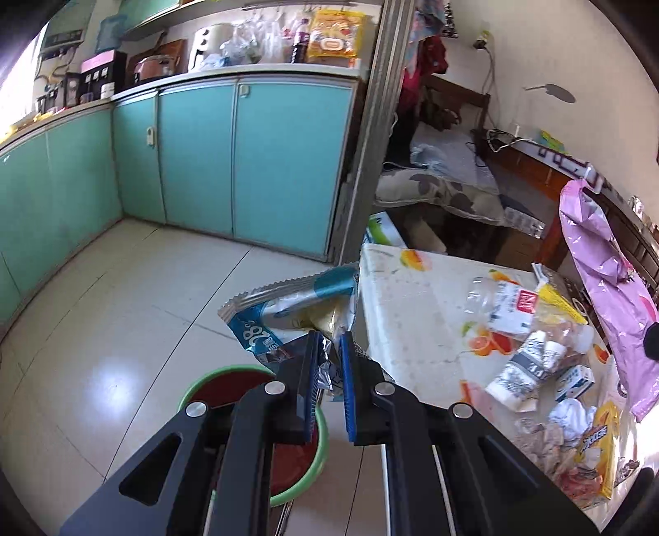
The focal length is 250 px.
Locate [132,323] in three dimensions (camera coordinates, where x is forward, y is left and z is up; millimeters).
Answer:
(671, 683, -157)

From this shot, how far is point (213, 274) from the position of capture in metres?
0.925

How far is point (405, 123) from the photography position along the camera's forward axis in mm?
972

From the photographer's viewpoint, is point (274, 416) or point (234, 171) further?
point (234, 171)

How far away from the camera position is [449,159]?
73.5 centimetres

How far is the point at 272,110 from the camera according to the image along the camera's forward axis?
0.714 metres

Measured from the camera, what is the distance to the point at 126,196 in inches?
40.85

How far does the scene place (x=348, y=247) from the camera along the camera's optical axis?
72.1 centimetres

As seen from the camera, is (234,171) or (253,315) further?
(234,171)

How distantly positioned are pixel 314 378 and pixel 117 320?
0.951 m

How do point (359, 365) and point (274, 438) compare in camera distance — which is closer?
point (274, 438)

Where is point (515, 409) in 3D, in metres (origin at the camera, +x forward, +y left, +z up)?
(0.169, -0.176, -0.126)

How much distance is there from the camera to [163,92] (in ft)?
2.205

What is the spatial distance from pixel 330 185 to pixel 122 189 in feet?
3.966

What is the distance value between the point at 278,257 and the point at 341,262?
1.311 ft

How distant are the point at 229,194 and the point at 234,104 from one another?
37.5 cm

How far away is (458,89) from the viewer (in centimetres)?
86.8

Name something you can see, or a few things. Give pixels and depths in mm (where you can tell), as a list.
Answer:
- green-rimmed red bin [228,387]: 406 mm
- fruit-patterned table [412,313]: 281 mm
- paper cup [527,371]: 174 mm
- crushed bottle [507,305]: 223 mm
- cluttered bench [445,194]: 733 mm
- pink bag [606,264]
